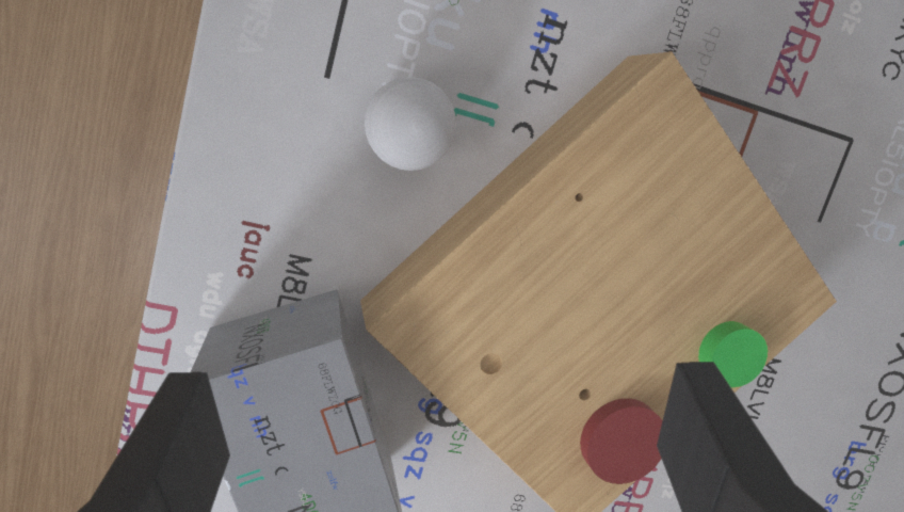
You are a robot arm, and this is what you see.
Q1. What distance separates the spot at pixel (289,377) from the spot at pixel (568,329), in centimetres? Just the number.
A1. 13.7

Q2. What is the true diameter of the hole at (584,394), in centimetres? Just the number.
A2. 0.7

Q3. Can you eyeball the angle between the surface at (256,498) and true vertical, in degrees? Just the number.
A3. 90

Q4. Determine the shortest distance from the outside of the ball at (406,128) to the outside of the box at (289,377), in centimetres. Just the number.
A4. 7.2

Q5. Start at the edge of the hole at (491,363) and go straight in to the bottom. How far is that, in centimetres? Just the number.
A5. 0.4

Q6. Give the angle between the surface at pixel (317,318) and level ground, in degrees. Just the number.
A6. 90

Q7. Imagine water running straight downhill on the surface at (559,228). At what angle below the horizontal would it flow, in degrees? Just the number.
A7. 0

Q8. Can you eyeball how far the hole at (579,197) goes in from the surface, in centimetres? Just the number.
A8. 0.6

